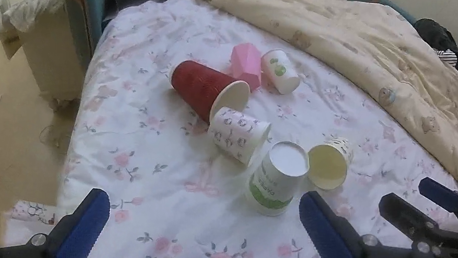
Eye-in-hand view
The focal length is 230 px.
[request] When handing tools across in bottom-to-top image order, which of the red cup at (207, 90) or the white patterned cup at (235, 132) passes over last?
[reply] the red cup
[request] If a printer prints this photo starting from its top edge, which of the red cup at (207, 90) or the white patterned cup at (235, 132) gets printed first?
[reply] the red cup
